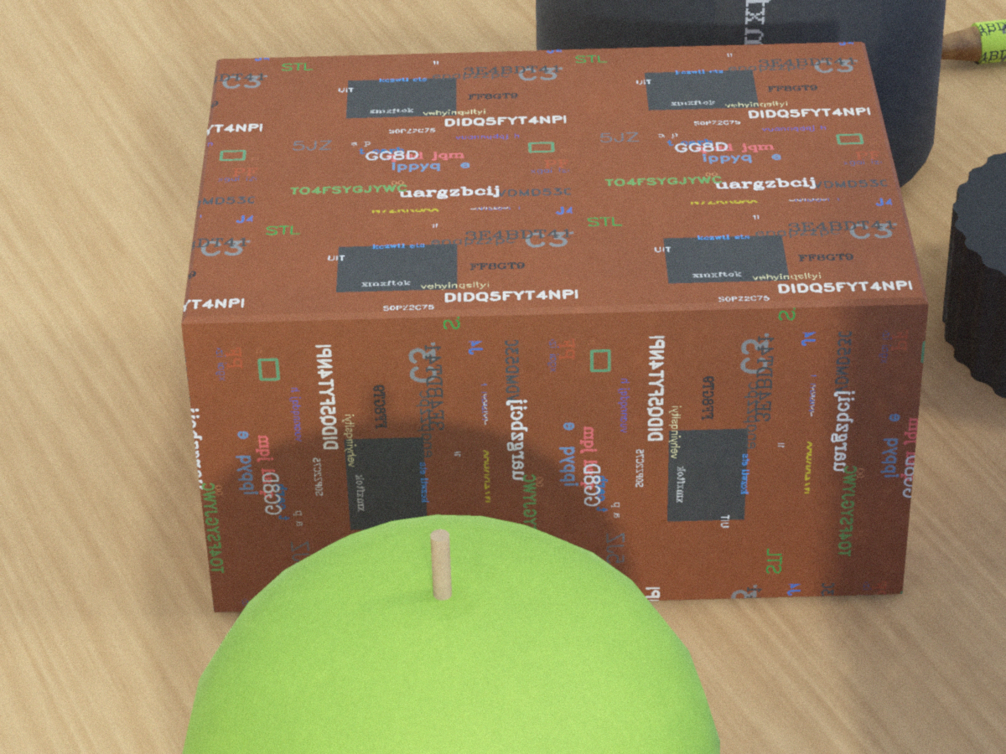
**Depth to the box at (559,312), please.**
About 425 mm

**Which of the surface at (719,728) and the surface at (930,341) is at the greater distance from the camera?**
The surface at (930,341)

**Nearer to camera: the surface at (288,180), or the surface at (528,23)?**
The surface at (288,180)

**Check if the surface at (272,363) is closer to camera than the surface at (580,7).**
Yes

**The surface at (288,180) and the box at (559,312): distance?**
About 59 mm

**Tell me the distance between the camera and the surface at (217,360).**
About 429 mm

**So how far is the surface at (719,728) from the surface at (272,363)?**
About 93 mm

